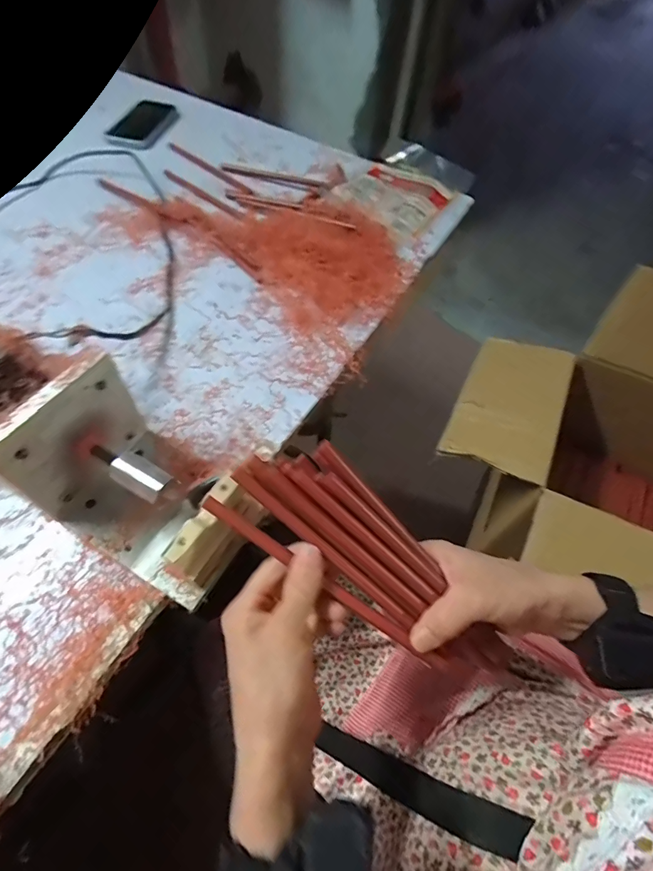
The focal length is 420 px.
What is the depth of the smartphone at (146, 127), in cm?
76.3
